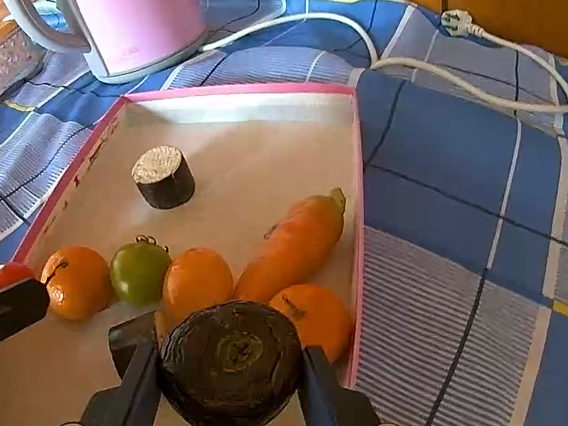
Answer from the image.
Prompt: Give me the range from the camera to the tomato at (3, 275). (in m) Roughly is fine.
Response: Roughly 0.16 m from the viewpoint.

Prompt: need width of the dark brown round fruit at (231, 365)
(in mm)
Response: 41 mm or so.

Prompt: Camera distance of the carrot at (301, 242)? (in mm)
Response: Its depth is about 190 mm.

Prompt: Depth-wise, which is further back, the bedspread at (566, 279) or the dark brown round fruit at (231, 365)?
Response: The farther one is the bedspread.

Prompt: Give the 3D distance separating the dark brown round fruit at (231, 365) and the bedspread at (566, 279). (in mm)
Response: It comes to 201 mm.

